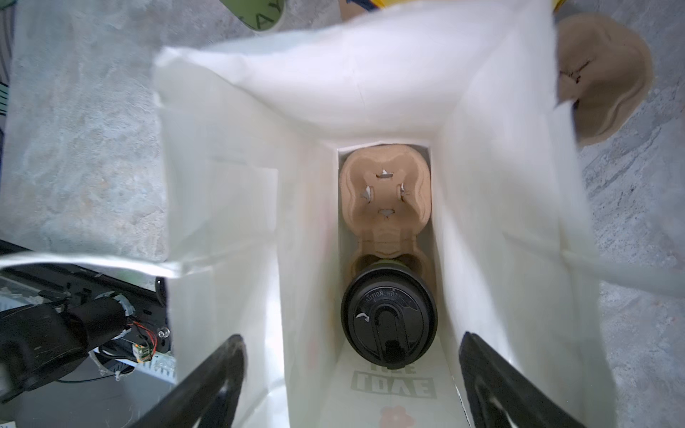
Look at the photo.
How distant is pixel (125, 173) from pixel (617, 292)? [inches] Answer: 27.9
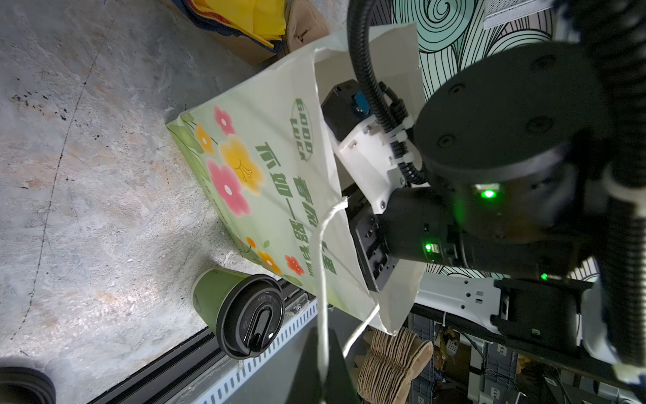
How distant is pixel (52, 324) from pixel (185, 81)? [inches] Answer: 11.0
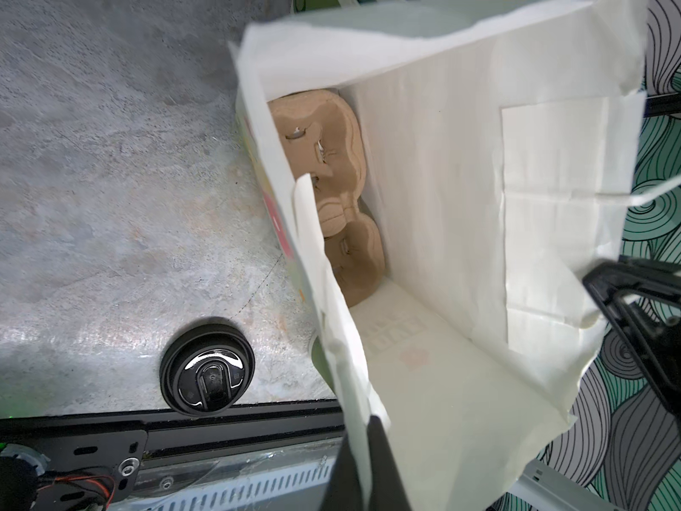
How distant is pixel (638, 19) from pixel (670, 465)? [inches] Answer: 32.4
